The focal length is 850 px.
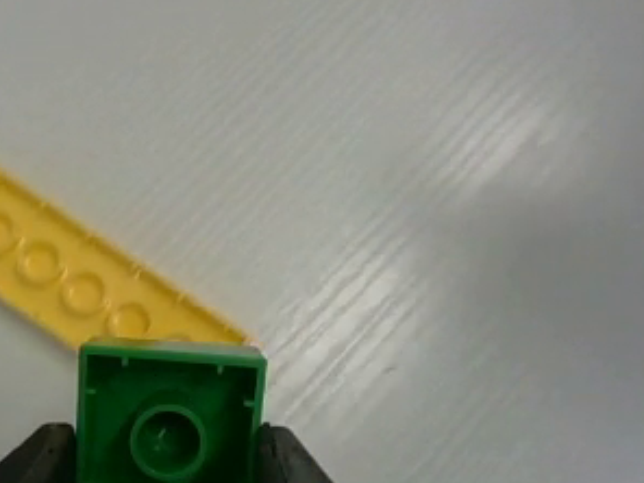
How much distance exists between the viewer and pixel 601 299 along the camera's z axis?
0.27 meters

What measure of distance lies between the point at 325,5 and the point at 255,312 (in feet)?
0.32

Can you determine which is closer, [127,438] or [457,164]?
[127,438]

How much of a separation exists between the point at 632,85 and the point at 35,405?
0.21m

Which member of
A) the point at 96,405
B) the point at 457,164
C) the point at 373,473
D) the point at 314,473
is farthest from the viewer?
the point at 457,164

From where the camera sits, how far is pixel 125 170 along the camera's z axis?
0.26 meters

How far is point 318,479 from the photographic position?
115mm

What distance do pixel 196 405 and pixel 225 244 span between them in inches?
4.67

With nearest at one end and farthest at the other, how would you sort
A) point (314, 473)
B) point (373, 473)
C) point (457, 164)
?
point (314, 473) → point (373, 473) → point (457, 164)

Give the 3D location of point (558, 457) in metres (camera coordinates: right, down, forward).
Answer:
(0.069, 0.065, 0.258)

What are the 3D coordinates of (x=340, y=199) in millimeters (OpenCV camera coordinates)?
(5, -12, 264)

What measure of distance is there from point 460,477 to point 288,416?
0.05 metres

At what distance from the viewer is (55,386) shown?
0.787 feet

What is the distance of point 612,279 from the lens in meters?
0.27

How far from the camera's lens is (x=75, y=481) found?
0.14m

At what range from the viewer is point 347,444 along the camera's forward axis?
0.819 ft

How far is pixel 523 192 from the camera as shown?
0.27 m

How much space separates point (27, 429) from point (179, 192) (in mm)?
84

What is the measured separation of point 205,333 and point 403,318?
0.06 meters

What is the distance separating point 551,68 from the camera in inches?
11.12

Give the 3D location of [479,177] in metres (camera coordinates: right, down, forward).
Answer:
(0.047, -0.018, 0.272)

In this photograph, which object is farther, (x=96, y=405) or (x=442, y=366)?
(x=442, y=366)

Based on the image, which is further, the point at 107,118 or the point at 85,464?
the point at 107,118
